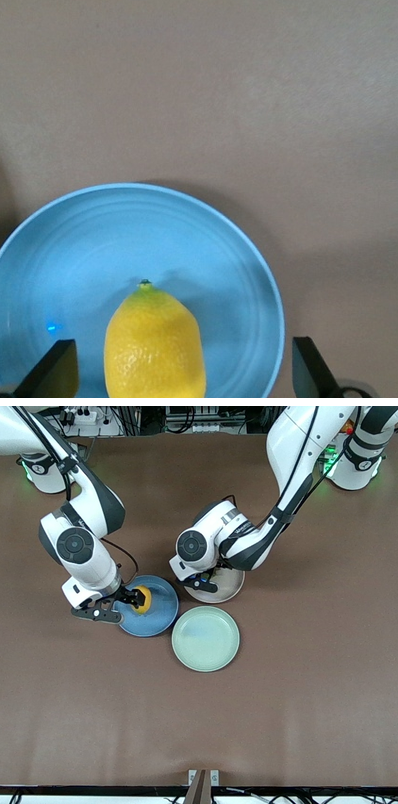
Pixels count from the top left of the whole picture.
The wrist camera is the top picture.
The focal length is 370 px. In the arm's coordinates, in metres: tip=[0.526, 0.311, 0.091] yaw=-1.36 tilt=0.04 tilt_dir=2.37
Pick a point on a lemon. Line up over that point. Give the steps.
Lemon: at (154, 360)
Spot straight below the gripper: (197, 279)
Gap right in the image ≈ -0.022 m
Gap up in the image ≈ -0.030 m
Image right, in the arm's axes = (cos(yaw), sin(yaw)) = (cos(-1.36), sin(-1.36)) = (0.209, -0.978)
Image up, in the arm's axes = (-sin(yaw), cos(yaw)) = (0.978, 0.209)
Move = gap right × image right + gap up × image up = -0.022 × (0.209, -0.978) + (-0.030) × (0.978, 0.209) = (-0.034, 0.015) m
Target = tip + move = (0.526, 0.311) + (-0.034, 0.015) = (0.492, 0.326) m
Distance to move = √((-0.034)² + 0.015²) = 0.037 m
Lined up to begin with (within 0.02 m)? 0.037 ≥ 0.02, so no
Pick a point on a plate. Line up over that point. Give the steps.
Plate: at (77, 265)
Spot straight below the gripper: (197, 279)
Gap right in the image ≈ -0.083 m
Gap up in the image ≈ 0.011 m
Image right, in the arm's axes = (cos(yaw), sin(yaw)) = (cos(-1.36), sin(-1.36)) = (0.209, -0.978)
Image up, in the arm's axes = (-sin(yaw), cos(yaw)) = (0.978, 0.209)
Move = gap right × image right + gap up × image up = -0.083 × (0.209, -0.978) + 0.011 × (0.978, 0.209) = (-0.007, 0.083) m
Target = tip + move = (0.526, 0.311) + (-0.007, 0.083) = (0.519, 0.394) m
Distance to move = √((-0.007)² + 0.083²) = 0.083 m
Lined up to begin with (within 0.02 m)? 0.083 ≥ 0.02, so no
